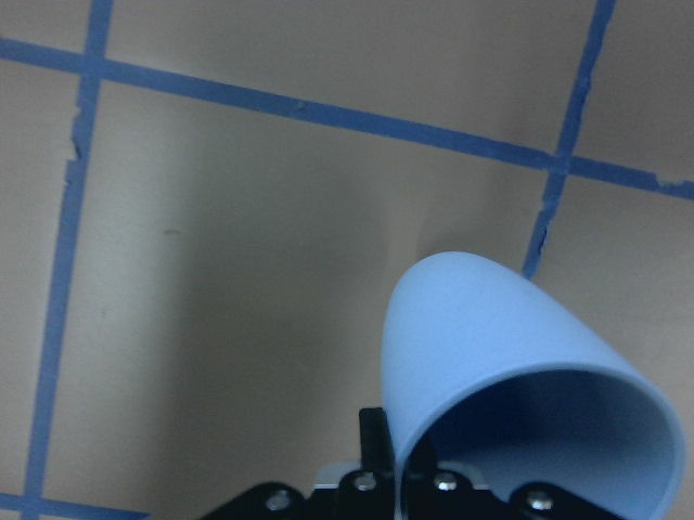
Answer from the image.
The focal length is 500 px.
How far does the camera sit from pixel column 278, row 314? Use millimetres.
268 mm
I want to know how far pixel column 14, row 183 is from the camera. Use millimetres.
247 mm
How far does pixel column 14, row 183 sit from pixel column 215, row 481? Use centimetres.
18.8 cm
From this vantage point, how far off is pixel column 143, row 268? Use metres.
0.258 m
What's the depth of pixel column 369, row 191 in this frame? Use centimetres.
25.9 cm
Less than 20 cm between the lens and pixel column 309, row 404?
no
